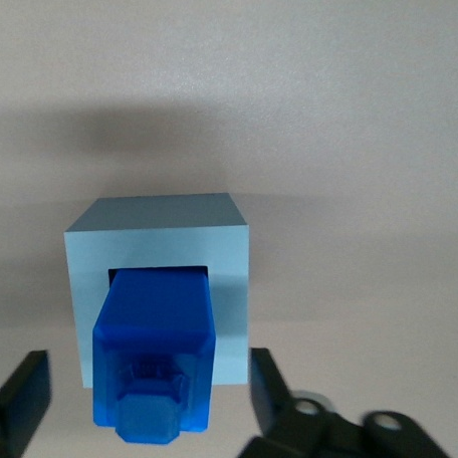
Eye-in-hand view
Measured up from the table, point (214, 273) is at 7.9 cm.
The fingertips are 12.6 cm off the table.
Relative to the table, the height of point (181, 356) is 13.8 cm.
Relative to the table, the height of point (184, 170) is 0.0 cm.
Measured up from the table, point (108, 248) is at 7.9 cm.
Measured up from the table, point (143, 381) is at 14.7 cm.
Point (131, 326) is 13.1 cm above the table.
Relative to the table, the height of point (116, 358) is 13.9 cm.
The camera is 26.3 cm above the table.
